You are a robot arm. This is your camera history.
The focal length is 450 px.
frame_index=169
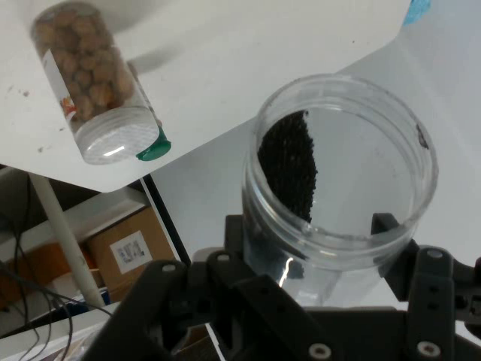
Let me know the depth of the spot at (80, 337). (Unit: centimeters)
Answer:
101.5 cm.
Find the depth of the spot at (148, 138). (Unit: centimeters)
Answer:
38.4 cm.
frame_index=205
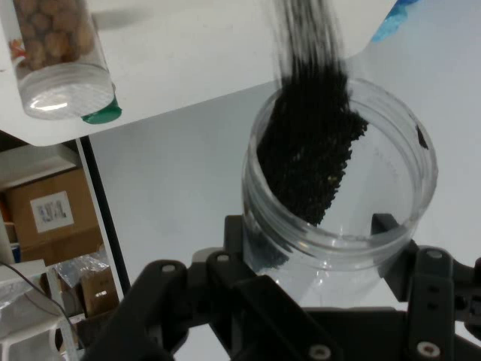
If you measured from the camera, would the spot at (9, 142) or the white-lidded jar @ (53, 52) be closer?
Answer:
The white-lidded jar @ (53, 52).
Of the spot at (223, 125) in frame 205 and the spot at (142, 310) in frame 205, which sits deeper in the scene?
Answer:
The spot at (223, 125) in frame 205.
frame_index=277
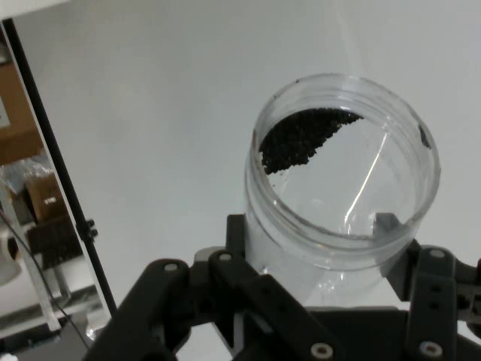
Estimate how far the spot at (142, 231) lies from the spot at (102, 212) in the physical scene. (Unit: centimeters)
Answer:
9.8 cm.
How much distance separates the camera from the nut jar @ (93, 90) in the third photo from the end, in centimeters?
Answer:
35.6 cm.
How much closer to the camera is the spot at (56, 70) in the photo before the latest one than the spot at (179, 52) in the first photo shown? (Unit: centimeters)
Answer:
20.1 cm.
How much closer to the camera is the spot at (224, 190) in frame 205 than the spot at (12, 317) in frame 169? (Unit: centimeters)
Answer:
29.1 cm.
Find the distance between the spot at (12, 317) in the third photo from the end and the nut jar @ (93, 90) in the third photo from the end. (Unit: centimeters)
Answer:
119.6 cm.
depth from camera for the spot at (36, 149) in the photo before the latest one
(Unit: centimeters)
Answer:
118.6 cm.
